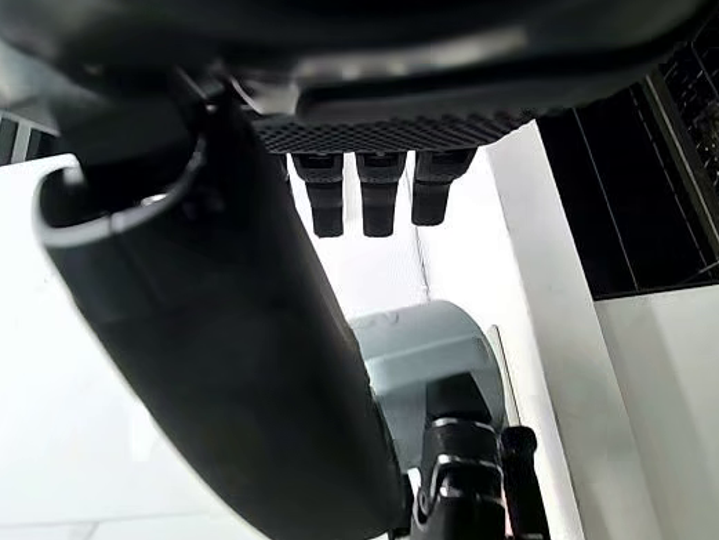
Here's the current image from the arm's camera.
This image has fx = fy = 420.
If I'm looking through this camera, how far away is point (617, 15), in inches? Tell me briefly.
Point (617, 15) lies at roughly 1.9 in from the camera.
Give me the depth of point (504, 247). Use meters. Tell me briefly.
Point (504, 247) lies at roughly 0.282 m from the camera.
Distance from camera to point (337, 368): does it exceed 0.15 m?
no
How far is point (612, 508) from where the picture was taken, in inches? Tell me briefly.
The z-distance from the camera to point (612, 508) is 8.7 in.
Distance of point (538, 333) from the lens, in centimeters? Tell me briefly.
Relative to the camera, point (538, 333) sits at a depth of 25.5 cm.
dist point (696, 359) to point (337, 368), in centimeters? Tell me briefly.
Taking depth into account, point (696, 359) and point (337, 368) are 29.8 cm apart.
